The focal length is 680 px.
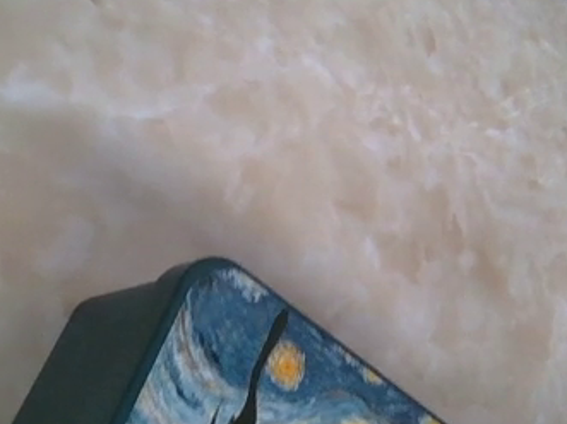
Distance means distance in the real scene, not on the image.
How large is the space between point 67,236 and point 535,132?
350mm

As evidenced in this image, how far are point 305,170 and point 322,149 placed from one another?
1.7 cm

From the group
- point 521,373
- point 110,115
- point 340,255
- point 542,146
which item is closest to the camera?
point 110,115

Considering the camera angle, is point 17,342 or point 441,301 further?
point 441,301

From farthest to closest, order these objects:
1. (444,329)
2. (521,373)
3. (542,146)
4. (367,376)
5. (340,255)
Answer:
1. (542,146)
2. (521,373)
3. (444,329)
4. (340,255)
5. (367,376)

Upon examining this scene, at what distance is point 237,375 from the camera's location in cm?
17.5

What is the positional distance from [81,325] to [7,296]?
0.088 ft

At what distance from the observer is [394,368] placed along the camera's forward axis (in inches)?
13.01

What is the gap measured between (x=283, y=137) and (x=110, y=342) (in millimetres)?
157

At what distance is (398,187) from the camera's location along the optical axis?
0.361 meters

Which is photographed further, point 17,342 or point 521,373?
point 521,373

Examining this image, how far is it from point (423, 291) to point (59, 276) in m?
0.200

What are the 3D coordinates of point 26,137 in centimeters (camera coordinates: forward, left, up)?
(23.0, 8.9, 2.6)

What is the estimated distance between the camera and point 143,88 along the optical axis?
0.267 meters

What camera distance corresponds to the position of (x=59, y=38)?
24.7cm

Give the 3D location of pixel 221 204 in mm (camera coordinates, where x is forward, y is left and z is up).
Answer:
(281, 26, 3)

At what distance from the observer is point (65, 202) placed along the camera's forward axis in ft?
0.770

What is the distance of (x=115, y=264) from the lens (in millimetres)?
242

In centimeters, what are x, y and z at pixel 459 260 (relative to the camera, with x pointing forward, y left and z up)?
(38.4, -9.8, -2.8)

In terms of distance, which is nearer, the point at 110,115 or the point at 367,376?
the point at 367,376

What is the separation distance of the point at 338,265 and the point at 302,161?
0.052 meters

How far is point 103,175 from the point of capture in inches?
9.71

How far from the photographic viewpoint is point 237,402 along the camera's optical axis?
17.3 cm
